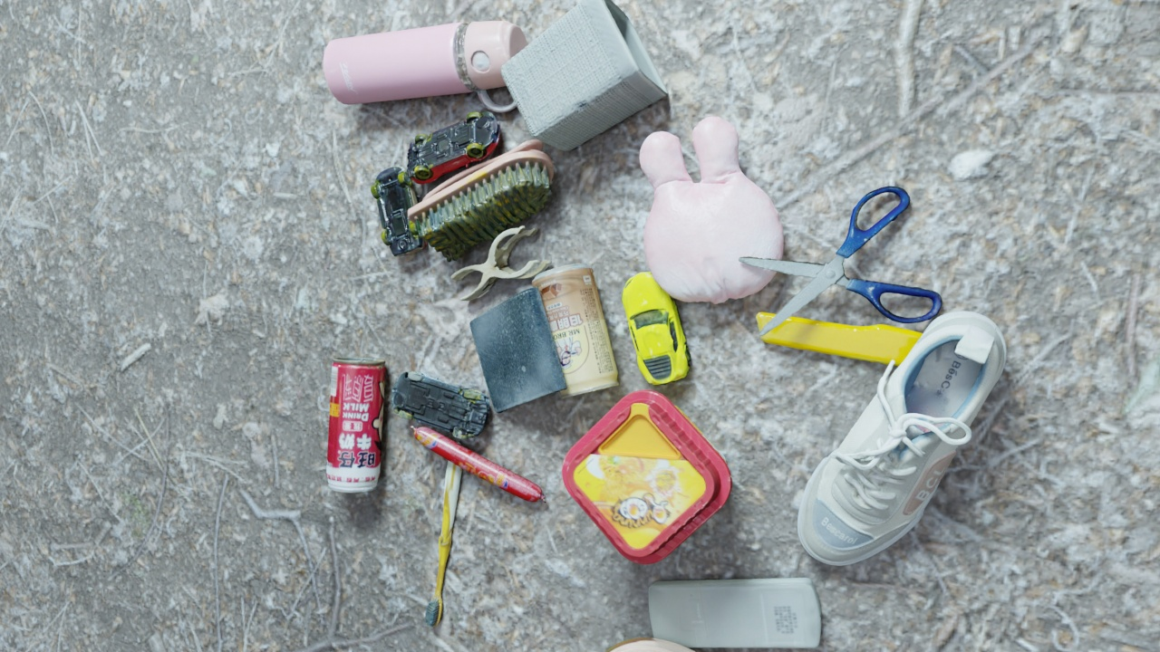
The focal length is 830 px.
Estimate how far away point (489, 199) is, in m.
0.768
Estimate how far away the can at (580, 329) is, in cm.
76.6
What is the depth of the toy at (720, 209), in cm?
72.6
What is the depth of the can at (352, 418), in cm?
84.9
